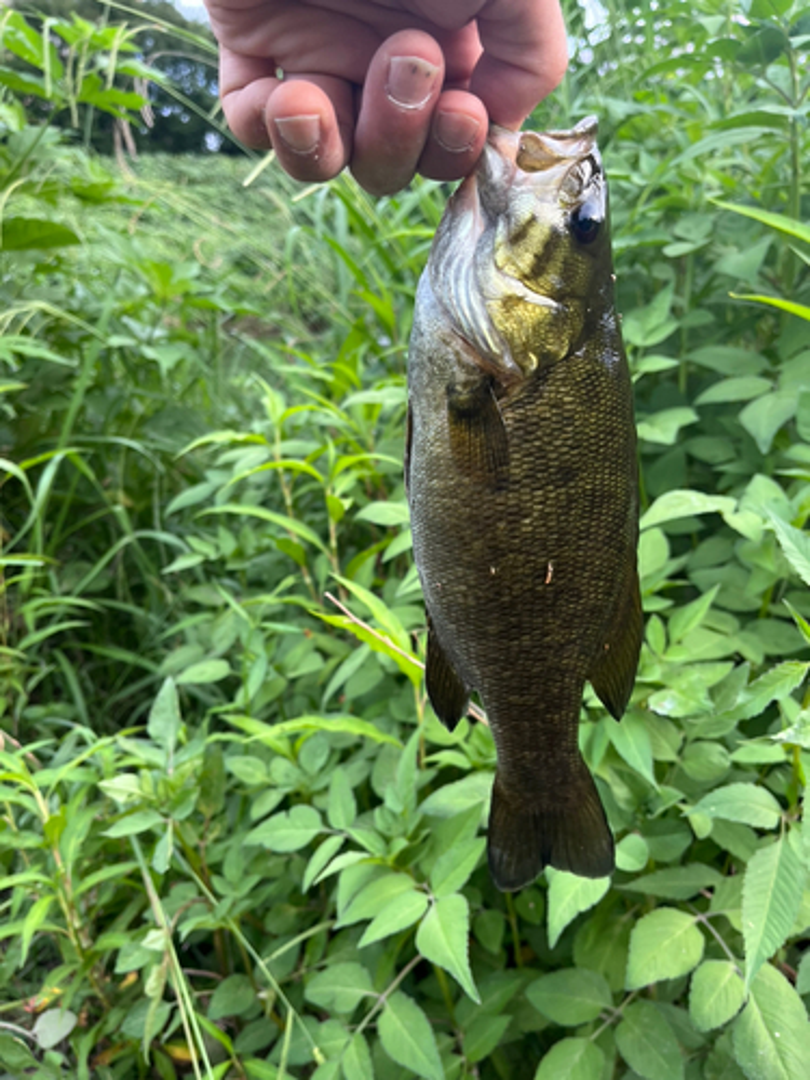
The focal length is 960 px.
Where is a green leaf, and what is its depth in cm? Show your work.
Position in the image: (448, 940)
Edge pixels: (437, 899), (474, 1001)
Size in the image = sqrt((474 - 437)^2 + (1001 - 899)^2) = 109 px
Physical size: about 4.5 cm
Distance from the camera = focal length * physical size / size in the image = 960 * 4.5 / 109 = 39.6 cm
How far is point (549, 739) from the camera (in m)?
0.396
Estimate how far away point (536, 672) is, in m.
0.387
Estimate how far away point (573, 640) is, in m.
0.387
